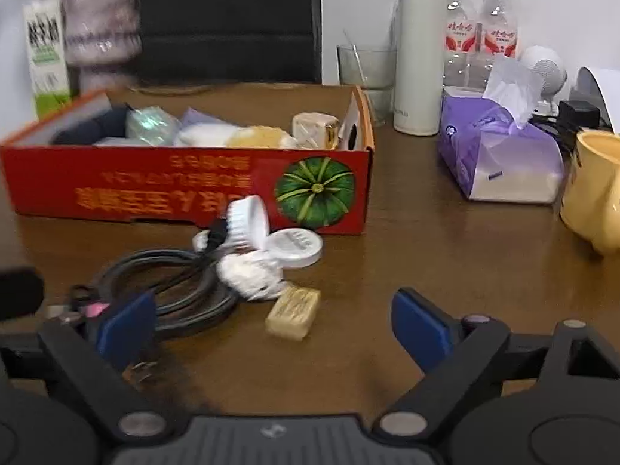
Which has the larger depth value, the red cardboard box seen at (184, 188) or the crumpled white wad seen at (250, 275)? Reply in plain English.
Given the red cardboard box seen at (184, 188) and the crumpled white wad seen at (250, 275), the farther one from the lens is the red cardboard box.
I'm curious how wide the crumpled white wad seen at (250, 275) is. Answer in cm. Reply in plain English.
A gripper closing on the crumpled white wad seen at (250, 275) needs an opening of about 3.8 cm.
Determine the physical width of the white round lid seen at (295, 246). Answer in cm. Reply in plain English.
The white round lid seen at (295, 246) measures 3.9 cm across.
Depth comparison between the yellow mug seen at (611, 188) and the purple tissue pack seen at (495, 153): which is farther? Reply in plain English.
Comparing how far the yellow mug seen at (611, 188) and the purple tissue pack seen at (495, 153) are from the camera, the farther is the purple tissue pack.
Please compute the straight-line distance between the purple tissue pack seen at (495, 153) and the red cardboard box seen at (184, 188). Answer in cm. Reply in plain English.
The distance of the purple tissue pack seen at (495, 153) from the red cardboard box seen at (184, 188) is about 26.1 cm.
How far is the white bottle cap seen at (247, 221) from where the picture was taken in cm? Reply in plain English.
From the lens, the white bottle cap seen at (247, 221) is about 29.6 cm away.
